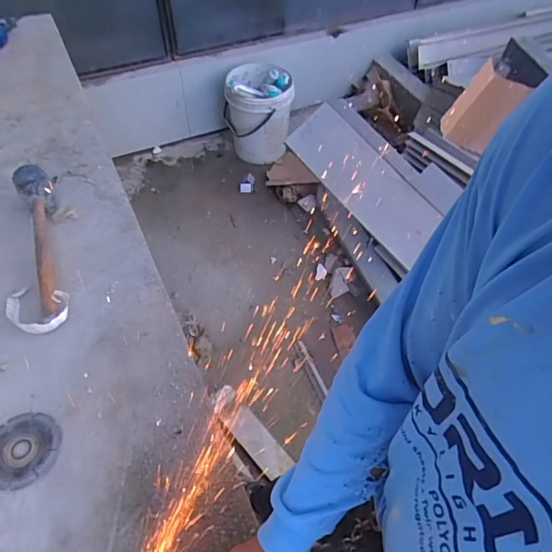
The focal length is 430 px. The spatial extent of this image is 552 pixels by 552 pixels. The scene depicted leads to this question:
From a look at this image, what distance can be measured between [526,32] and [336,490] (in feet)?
7.32

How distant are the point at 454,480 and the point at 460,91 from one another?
1.58 metres

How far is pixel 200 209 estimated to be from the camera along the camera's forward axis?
179.1 centimetres

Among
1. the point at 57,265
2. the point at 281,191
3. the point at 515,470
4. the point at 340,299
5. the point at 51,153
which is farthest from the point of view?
the point at 281,191

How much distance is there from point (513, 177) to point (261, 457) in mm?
1244

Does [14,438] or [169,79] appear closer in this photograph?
[14,438]

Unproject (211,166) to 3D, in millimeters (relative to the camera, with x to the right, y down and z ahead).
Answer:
(-276, -462, 1866)

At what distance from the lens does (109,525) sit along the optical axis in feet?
1.82

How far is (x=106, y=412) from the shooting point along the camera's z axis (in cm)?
63.7

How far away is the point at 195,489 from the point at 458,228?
1.558 ft

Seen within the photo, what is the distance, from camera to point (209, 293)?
5.196ft

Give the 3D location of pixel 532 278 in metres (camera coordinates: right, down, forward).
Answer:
(0.127, 0.001, 0.215)

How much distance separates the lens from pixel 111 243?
828 mm

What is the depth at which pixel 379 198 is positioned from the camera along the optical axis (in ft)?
4.96

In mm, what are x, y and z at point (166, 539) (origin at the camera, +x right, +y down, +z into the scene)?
(-139, 334, 536)

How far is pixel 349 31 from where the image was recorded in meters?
1.79

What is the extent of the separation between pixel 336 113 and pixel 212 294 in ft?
2.55

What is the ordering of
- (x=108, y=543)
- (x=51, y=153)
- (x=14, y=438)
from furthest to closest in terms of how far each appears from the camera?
(x=51, y=153) → (x=14, y=438) → (x=108, y=543)

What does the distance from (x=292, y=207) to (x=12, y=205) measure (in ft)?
3.72

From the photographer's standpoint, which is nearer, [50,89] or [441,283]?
[441,283]

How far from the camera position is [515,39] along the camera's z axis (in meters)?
1.92

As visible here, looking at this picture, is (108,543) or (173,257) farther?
(173,257)

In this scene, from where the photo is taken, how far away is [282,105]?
1.69 meters
